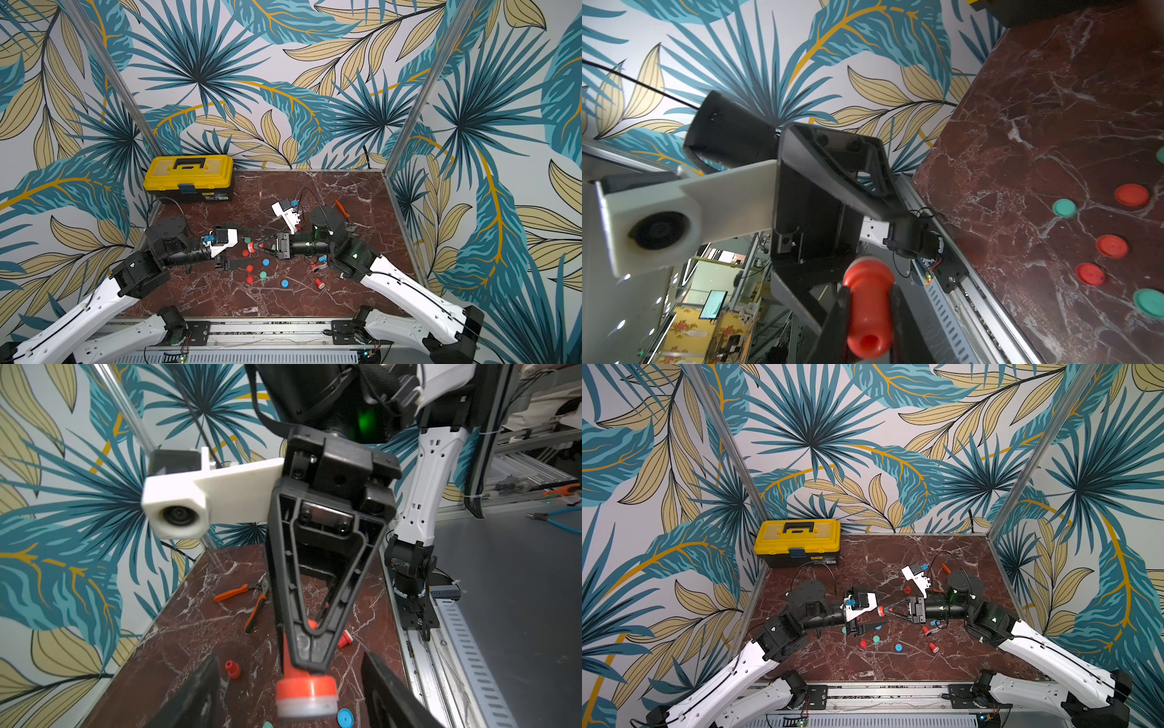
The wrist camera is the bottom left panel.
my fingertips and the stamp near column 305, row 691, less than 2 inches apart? yes
